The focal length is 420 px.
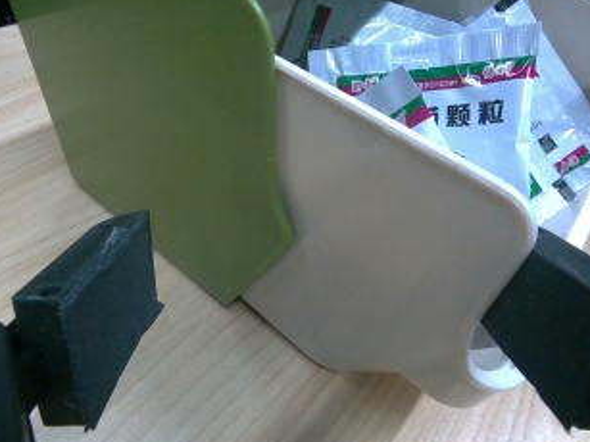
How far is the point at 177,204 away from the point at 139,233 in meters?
0.069

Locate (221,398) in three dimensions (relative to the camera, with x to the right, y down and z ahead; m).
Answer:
(-0.028, 0.067, 0.154)

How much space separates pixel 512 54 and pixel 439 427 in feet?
0.449

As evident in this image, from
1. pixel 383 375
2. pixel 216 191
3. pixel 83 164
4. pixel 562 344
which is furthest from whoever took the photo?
pixel 83 164

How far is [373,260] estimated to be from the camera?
96 mm

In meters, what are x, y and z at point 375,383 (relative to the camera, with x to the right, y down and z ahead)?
(0.031, 0.064, 0.164)

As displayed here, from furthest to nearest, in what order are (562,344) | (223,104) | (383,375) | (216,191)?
(383,375), (216,191), (223,104), (562,344)

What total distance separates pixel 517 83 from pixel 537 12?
0.048 meters

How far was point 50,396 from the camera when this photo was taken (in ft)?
0.214

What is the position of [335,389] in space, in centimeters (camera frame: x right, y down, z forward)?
(1.5, 6.5, 16.1)

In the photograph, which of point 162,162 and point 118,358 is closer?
point 118,358

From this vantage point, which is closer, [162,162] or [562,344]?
[562,344]

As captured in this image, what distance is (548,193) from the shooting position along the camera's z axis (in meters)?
0.153

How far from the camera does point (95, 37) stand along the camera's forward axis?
0.132m

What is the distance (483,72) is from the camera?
0.151 m

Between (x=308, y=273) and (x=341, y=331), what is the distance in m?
0.025

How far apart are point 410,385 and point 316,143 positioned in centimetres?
12.1

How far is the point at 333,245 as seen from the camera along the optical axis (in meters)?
0.102

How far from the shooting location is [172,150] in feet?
0.452

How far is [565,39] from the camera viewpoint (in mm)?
171

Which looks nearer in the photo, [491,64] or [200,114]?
[200,114]

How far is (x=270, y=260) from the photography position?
0.133m

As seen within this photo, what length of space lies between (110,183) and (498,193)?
16.8 centimetres
